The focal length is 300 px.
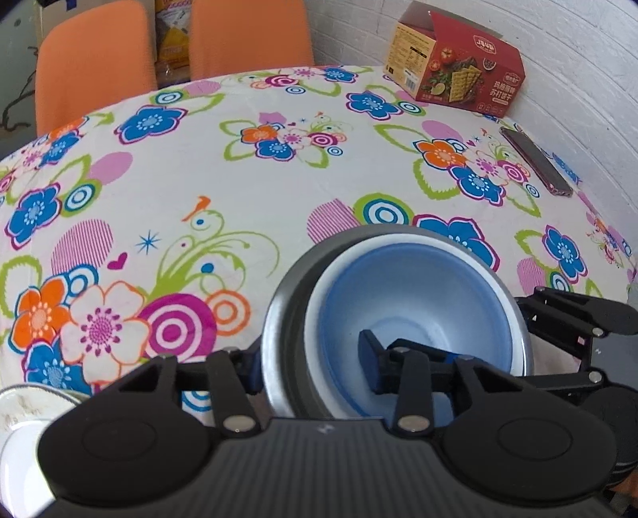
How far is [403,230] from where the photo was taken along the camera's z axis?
0.504ft

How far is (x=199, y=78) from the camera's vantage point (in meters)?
0.605

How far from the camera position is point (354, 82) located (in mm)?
384

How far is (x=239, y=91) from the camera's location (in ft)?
1.040

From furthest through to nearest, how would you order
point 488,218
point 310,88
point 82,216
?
point 310,88 → point 488,218 → point 82,216

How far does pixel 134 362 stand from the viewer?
13.5cm

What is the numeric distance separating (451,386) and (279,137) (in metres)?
0.260

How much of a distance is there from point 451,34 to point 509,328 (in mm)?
412

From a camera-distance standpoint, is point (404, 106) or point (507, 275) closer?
point (507, 275)

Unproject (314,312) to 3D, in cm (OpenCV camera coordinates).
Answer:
(-0.6, 1.9, 11.7)

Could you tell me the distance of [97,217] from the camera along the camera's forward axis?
0.181m

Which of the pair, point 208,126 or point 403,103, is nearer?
point 208,126

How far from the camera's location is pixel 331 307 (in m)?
0.131

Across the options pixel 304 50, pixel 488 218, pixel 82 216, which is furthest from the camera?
pixel 304 50

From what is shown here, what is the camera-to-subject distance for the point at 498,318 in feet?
0.442

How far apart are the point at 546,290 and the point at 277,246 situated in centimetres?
18.0

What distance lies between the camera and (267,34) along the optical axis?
62.6cm

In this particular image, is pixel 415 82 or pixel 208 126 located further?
pixel 415 82

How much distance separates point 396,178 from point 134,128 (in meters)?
0.285

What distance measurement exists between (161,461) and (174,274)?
0.486 feet

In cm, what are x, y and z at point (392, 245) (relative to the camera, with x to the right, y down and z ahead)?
(3.1, -1.0, 14.4)

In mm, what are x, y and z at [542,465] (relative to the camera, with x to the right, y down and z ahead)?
(43, 41, 37)

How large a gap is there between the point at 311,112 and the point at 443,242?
23.9cm
